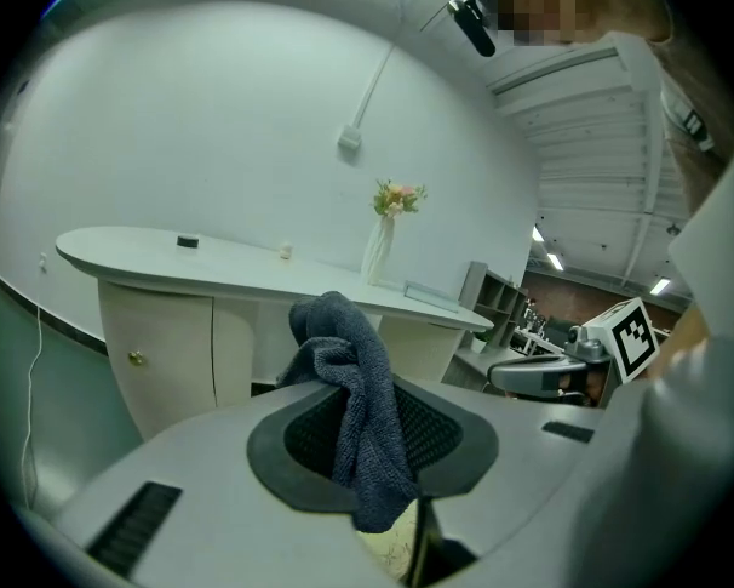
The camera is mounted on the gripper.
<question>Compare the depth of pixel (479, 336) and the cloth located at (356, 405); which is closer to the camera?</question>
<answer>the cloth located at (356, 405)</answer>
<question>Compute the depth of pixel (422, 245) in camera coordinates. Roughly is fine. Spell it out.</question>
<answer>ninety-seven centimetres</answer>
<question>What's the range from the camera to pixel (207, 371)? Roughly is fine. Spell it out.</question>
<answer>twenty-eight centimetres</answer>
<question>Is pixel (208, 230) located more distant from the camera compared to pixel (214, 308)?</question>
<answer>yep</answer>
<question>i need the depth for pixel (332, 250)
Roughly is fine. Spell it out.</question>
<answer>seventy-nine centimetres</answer>
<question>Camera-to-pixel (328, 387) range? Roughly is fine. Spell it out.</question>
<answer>nine centimetres</answer>
